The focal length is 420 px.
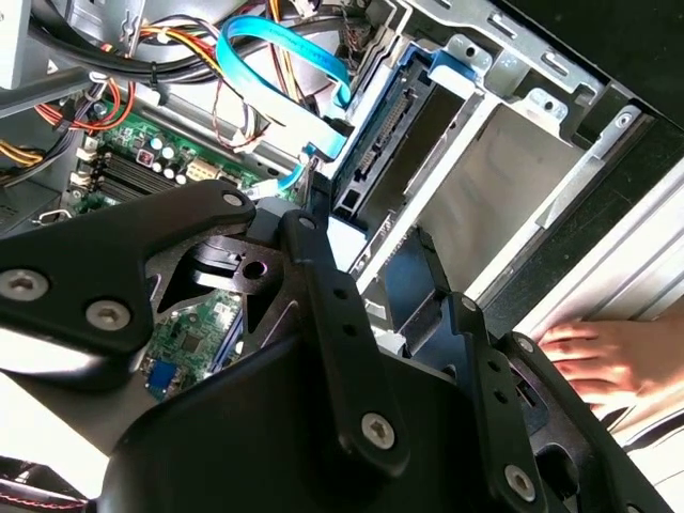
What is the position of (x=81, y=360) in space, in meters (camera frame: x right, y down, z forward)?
(-0.038, 0.015, 0.061)

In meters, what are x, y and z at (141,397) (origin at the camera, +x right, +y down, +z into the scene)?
(-0.032, 0.023, 0.067)

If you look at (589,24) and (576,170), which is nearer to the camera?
(589,24)

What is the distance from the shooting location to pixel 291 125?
0.14 metres

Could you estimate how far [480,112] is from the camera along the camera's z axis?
15.8 cm

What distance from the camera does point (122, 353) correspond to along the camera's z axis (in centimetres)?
6.2

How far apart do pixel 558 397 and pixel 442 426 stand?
0.04m

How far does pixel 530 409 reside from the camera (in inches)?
4.28

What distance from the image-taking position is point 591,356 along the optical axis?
37.5 centimetres

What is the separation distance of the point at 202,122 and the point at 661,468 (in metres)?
0.68

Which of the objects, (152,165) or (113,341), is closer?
(113,341)

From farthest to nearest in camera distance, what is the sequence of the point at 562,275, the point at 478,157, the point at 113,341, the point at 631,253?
the point at 631,253 → the point at 478,157 → the point at 562,275 → the point at 113,341

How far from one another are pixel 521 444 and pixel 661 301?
417 millimetres

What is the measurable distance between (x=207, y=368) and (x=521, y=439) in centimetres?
38.5

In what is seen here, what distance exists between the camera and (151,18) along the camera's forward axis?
268 mm

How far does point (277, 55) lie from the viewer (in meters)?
0.22

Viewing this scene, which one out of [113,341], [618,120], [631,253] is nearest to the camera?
[113,341]

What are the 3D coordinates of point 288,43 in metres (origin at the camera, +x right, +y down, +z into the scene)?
(-0.023, -0.092, 0.182)

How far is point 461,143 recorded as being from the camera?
16.5 centimetres

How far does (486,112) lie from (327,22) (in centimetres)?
10.7

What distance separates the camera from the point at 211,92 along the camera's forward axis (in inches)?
11.67

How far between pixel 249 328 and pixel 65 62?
0.725ft

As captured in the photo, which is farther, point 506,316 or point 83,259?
point 506,316
